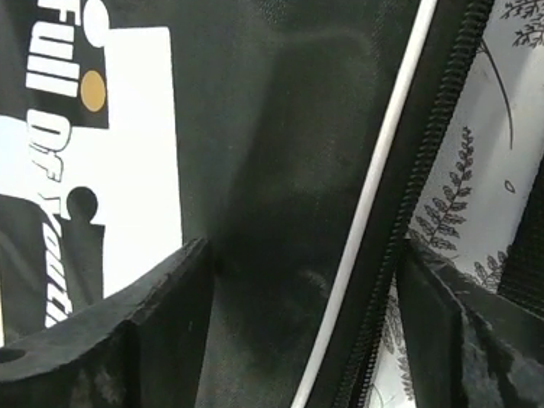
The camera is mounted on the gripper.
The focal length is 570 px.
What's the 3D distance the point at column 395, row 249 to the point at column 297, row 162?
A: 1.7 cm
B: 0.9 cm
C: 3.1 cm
C
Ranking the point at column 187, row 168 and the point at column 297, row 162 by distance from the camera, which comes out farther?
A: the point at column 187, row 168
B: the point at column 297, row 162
A
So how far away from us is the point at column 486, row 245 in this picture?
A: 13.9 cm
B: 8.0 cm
A
